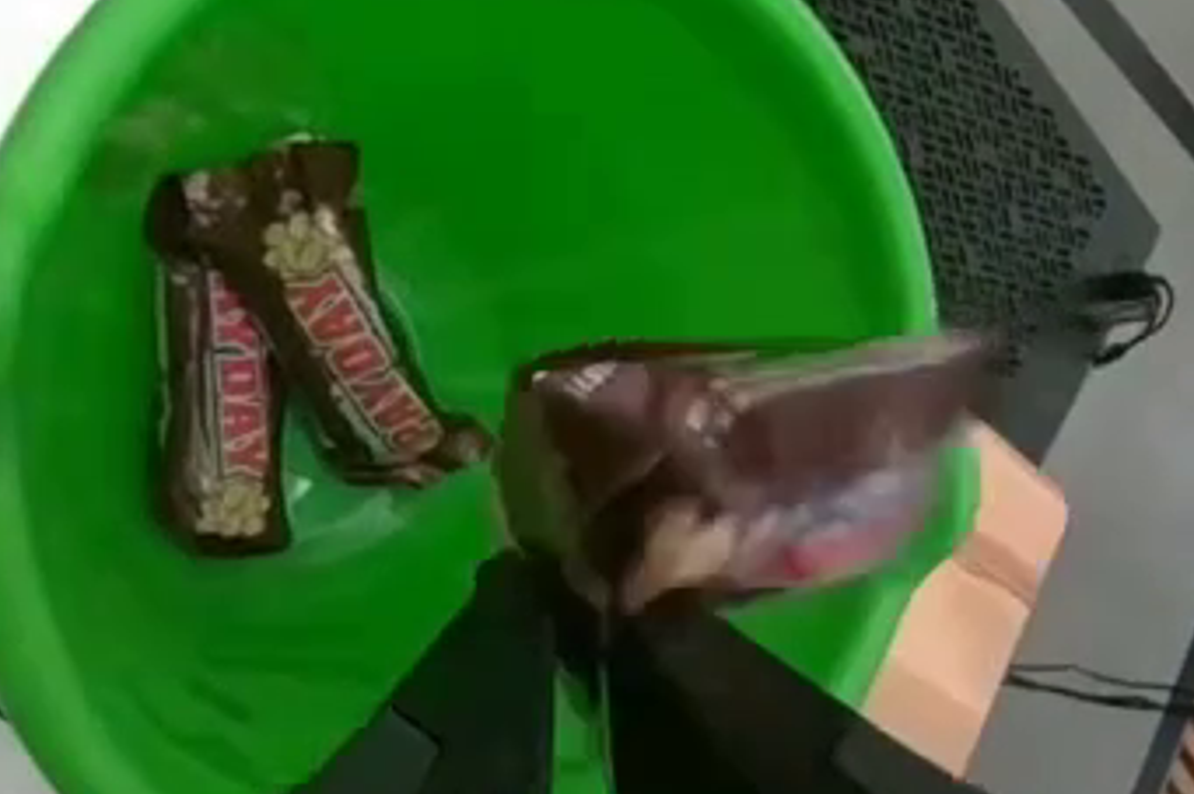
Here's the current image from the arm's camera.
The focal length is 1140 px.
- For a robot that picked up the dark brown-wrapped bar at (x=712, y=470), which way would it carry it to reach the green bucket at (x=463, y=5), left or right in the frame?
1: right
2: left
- 2
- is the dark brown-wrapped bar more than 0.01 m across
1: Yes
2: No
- 1
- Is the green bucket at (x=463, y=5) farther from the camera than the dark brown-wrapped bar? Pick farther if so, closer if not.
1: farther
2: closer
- 1
